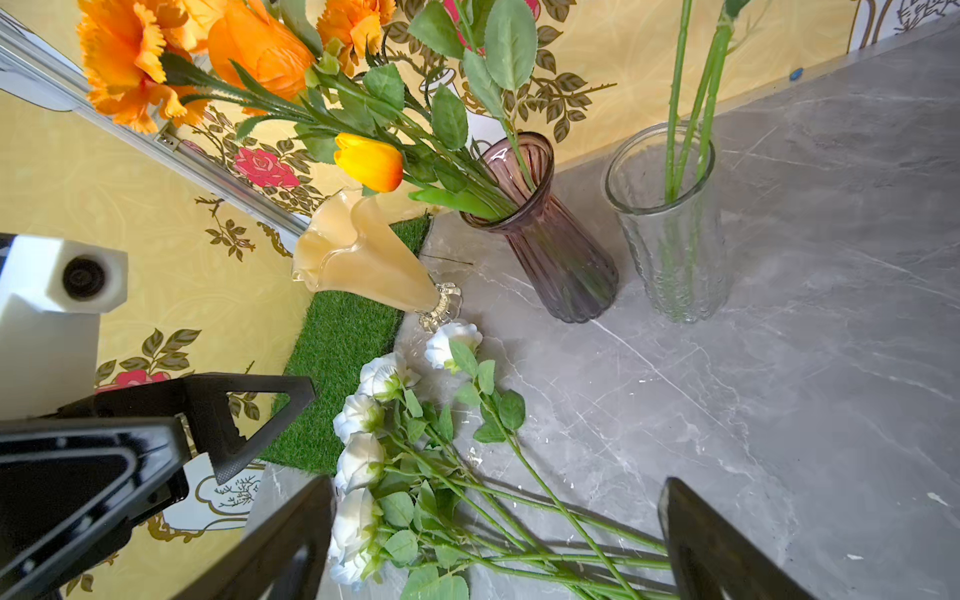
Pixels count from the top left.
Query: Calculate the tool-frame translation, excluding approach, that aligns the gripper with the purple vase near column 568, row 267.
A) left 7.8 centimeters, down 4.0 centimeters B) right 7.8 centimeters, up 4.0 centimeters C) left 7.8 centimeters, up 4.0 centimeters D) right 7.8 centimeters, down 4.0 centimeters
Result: D
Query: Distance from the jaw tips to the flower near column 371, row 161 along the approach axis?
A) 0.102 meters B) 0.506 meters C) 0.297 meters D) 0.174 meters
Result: D
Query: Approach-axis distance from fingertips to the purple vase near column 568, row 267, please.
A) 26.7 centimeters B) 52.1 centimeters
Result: A
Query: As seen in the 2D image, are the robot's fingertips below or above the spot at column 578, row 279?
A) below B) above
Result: A
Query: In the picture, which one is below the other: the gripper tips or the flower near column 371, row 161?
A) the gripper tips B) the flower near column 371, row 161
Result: A
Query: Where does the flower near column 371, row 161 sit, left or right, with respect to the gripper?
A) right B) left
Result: B
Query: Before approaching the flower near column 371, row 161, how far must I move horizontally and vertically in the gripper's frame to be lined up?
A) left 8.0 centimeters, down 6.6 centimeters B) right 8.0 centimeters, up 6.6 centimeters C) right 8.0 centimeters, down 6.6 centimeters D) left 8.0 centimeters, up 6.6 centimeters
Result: D
